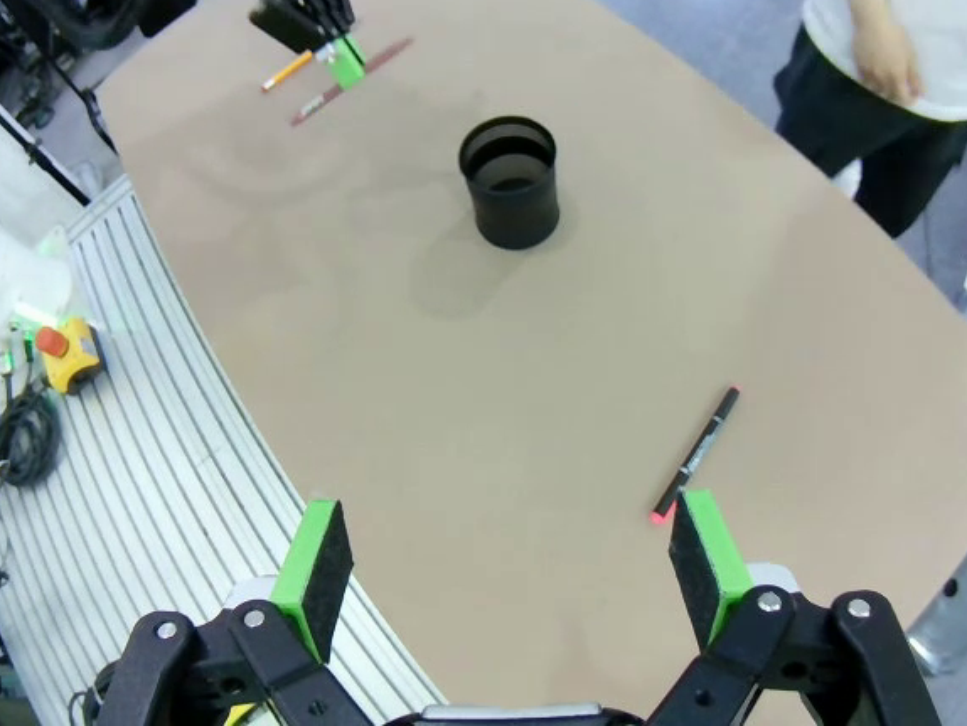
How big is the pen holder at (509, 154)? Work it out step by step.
Actual size ≈ 12.1 cm
Edge pixels: (505, 116), (512, 247)
Size in pixels = √((512 - 505)² + (247 - 116)²) = 131 px
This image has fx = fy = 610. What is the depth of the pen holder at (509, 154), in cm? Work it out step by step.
Depth = focal length · actual size / size in pixels = 610 · 12.1 / 131 = 56.3 cm
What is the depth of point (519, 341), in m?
0.544
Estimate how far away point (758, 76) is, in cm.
177.9
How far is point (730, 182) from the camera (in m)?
0.576
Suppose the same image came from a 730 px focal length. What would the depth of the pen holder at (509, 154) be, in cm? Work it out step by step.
Depth = focal length · actual size / size in pixels = 730 · 12.1 / 131 = 67.4 cm
